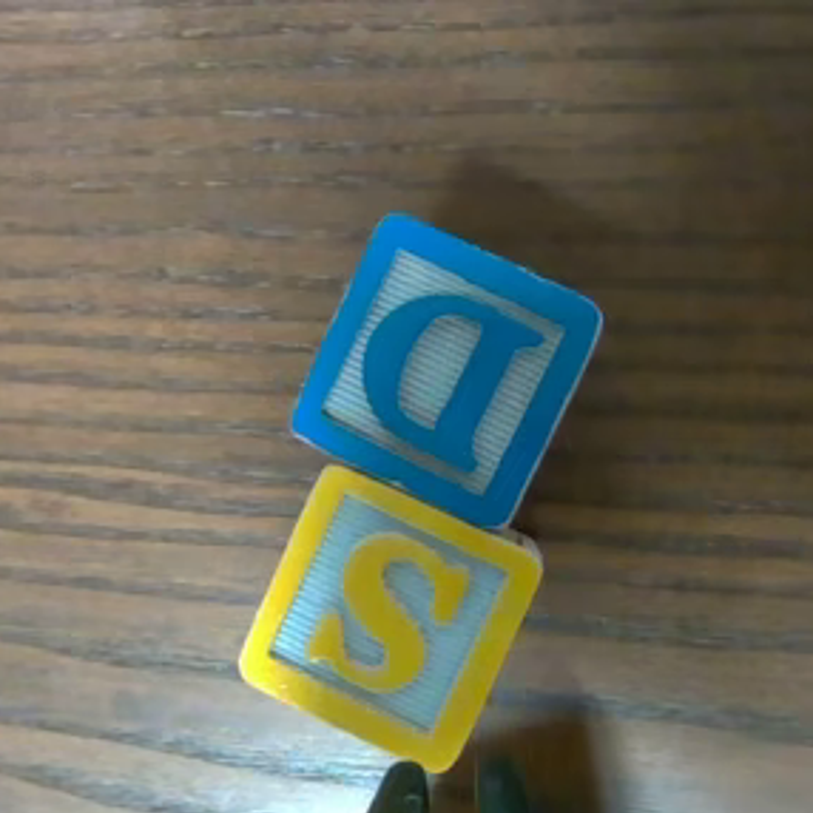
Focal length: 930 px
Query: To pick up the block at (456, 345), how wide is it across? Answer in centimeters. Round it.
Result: 3 centimeters.
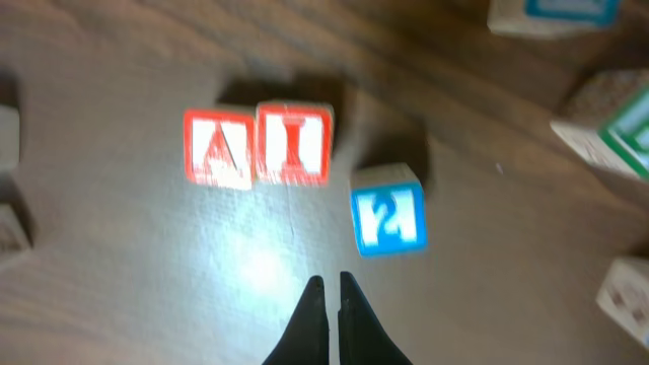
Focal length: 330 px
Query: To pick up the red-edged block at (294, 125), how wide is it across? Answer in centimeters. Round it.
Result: 3 centimeters.
